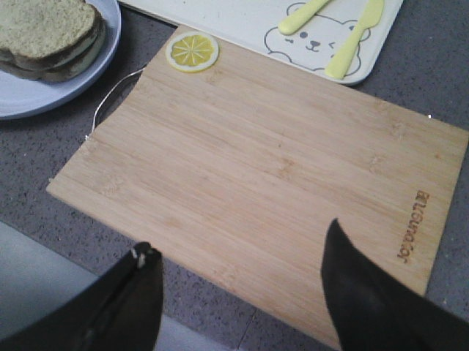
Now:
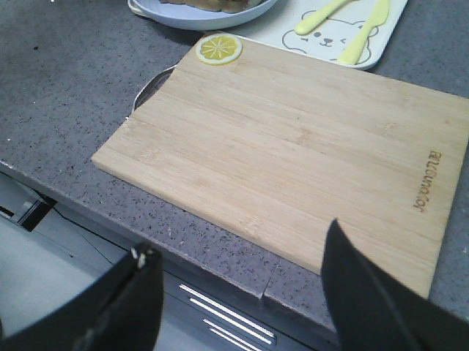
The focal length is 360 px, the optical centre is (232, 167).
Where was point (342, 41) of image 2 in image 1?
[331, 45]
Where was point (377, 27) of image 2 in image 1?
[369, 29]
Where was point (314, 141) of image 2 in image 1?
[296, 174]
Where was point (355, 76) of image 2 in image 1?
[343, 94]
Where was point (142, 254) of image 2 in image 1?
on the gripper
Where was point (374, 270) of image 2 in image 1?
on the gripper
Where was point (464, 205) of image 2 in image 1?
[447, 249]
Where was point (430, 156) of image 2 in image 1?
[417, 196]
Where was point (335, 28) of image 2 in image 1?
[323, 28]
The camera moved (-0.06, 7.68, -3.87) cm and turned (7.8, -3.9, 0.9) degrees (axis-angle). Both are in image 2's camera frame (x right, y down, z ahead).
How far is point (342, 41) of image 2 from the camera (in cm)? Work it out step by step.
Match in image 1: (331, 45)
Lens distortion: small
Corrected for the turn = (331, 45) rotated by (-7.8, 3.9, -0.9) degrees = (352, 94)
Disparity in y = 94 - 41 = 53 px
Pixels from centre = 94 - 167 = -73 px
Depth = (focal length × move down - pixels from centre × move ahead) / disparity = (360 × 7.68 - (-73) × (-3.87)) / 53 = (2764.8 - 282.51) / 53 = 2482.29 / 53 = 46.8 cm
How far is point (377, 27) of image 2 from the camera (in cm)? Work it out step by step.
Match in image 1: (369, 29)
Lens distortion: small
Corrected for the turn = (369, 29) rotated by (-7.8, 3.9, -0.9) degrees = (390, 78)
Disparity in y = 78 - 27 = 51 px
Pixels from centre = 78 - 167 = -89 px
Depth = (focal length × move down - pixels from centre × move ahead) / disparity = (360 × 7.68 - (-89) × (-3.87)) / 51 = (2764.8 - 344.43) / 51 = 2420.37 / 51 = 47.5 cm
